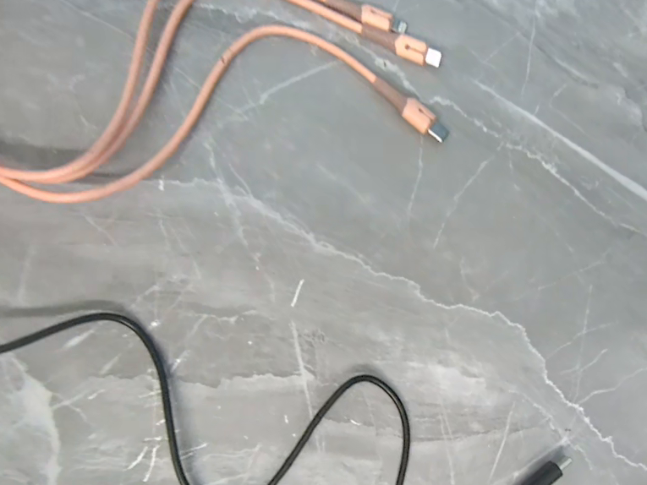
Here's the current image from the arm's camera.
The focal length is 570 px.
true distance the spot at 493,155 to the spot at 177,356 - 16.3 cm
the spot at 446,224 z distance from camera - 25.9 cm
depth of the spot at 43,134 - 27.5 cm
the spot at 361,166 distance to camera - 26.8 cm
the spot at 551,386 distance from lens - 23.6 cm
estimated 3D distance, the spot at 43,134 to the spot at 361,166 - 13.0 cm
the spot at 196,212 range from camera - 26.3 cm
